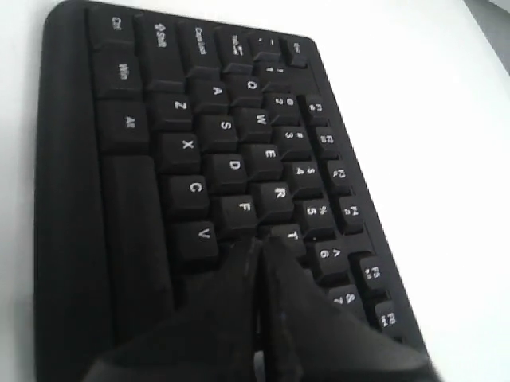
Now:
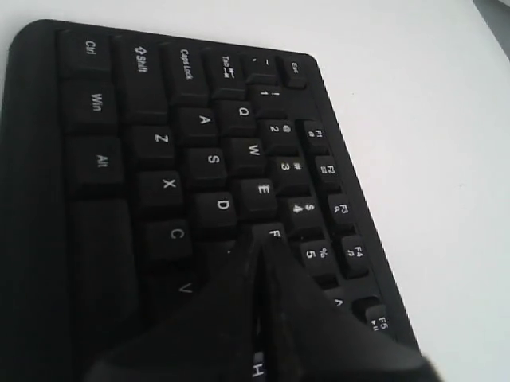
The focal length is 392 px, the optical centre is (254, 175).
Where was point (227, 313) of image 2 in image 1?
on the gripper
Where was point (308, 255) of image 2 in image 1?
[309, 212]
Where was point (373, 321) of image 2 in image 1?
[367, 271]
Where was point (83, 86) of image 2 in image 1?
[111, 57]
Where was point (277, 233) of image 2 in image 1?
[282, 192]
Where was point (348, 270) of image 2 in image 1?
[344, 226]
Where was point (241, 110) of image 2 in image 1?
[250, 83]
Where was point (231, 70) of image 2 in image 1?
[240, 48]
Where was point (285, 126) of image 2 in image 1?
[289, 100]
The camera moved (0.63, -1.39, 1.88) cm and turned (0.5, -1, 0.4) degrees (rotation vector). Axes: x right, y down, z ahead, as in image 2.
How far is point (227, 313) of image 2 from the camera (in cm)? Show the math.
Same point in image 1: it moves with the camera, so can't triangulate
Depth by eye: about 7.2 cm
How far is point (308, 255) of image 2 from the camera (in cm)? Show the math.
Same point in image 1: (309, 212)
Lens distortion: small
Without the rotation = (309, 212) rotated by (-0.5, 1, -0.4) degrees = (316, 215)
Shift in y = 215 - 255 = -40 px
Pixels from centre = 215 - 175 = 40 px
Depth = (focal length * move down - pixels from centre * move ahead) / shift = (392 * (-1.39) - 40 * 1.88) / (-40) = (-544.88 - 75.2) / (-40) = -620.08 / (-40) = 15.5 cm
